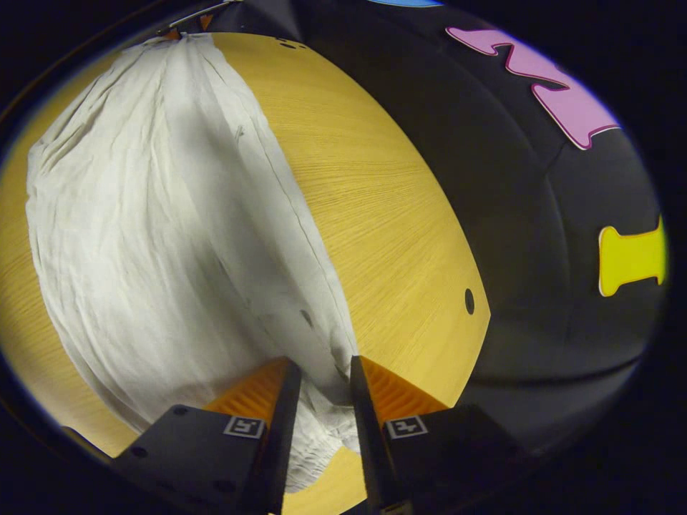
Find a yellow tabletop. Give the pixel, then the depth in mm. (379, 214), 252 millimetres
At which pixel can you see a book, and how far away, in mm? I can't find the book in this picture.
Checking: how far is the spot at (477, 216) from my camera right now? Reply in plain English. Depth: 420 millimetres.
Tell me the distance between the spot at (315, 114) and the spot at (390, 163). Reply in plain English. Looks like 141 millimetres.
